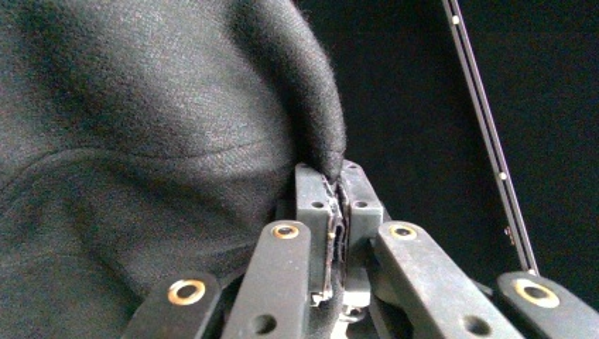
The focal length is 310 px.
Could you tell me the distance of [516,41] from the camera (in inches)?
38.46

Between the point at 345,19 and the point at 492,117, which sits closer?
the point at 492,117

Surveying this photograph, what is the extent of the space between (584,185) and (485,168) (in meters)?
0.27

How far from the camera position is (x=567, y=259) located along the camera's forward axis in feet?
3.31

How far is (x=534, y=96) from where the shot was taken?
3.215 ft

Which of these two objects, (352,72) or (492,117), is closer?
(492,117)

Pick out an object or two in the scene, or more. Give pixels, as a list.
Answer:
- fabric (140,127)

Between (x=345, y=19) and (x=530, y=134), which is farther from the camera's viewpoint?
(x=345, y=19)

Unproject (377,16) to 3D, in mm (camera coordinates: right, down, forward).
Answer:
(300, -573, 1142)

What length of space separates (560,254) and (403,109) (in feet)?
2.35

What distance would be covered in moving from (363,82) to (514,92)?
1.669ft

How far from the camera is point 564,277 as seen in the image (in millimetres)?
1021

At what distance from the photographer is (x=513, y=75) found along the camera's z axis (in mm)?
995

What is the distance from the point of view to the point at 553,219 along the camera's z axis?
1.01m

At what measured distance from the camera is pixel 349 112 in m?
1.26

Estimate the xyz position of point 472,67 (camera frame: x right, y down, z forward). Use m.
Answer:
(0.598, -0.349, 1.041)

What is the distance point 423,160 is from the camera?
1166 mm

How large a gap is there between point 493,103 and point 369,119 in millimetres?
427
